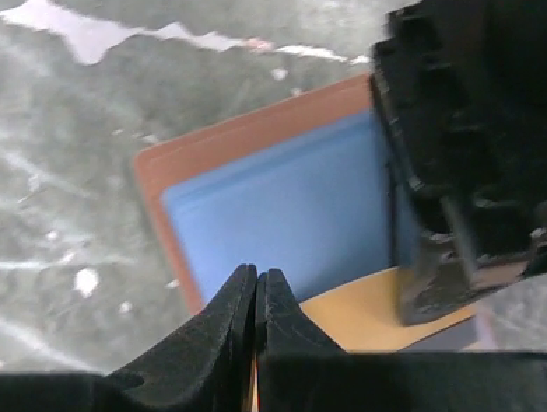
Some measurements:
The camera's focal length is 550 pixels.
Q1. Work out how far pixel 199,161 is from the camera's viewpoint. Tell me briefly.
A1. Somewhere near 17.9 cm.

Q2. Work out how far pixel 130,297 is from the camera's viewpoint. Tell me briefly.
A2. Somewhere near 18.5 cm.

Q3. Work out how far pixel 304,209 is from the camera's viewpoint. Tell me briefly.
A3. Somewhere near 18.6 cm.

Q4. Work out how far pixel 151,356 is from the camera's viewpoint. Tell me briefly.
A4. Somewhere near 8.7 cm.

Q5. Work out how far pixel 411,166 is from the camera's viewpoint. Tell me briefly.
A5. Somewhere near 11.2 cm.

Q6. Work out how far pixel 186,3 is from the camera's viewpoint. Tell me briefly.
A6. Somewhere near 18.6 cm.

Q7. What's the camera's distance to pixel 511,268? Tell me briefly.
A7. Roughly 9.9 cm from the viewpoint.

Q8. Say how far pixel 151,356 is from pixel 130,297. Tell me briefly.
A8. Looks like 10.3 cm.

